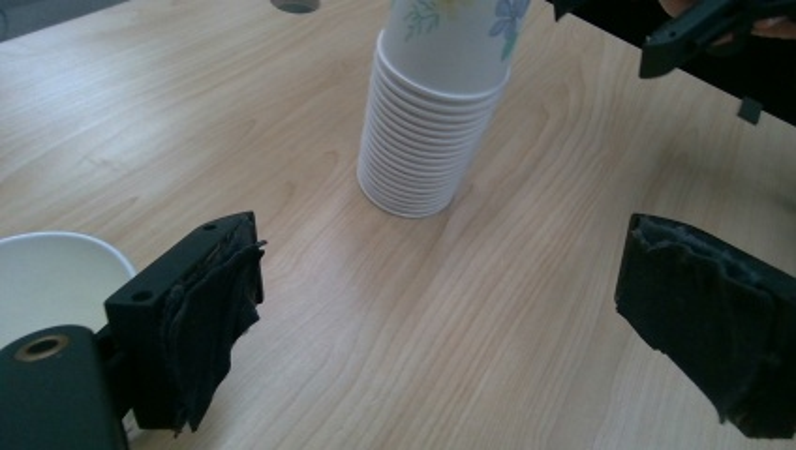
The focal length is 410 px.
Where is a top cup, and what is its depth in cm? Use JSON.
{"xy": [449, 38], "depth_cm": 17.5}
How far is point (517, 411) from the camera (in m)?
0.215
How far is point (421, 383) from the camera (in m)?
0.214
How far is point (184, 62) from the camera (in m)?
0.324
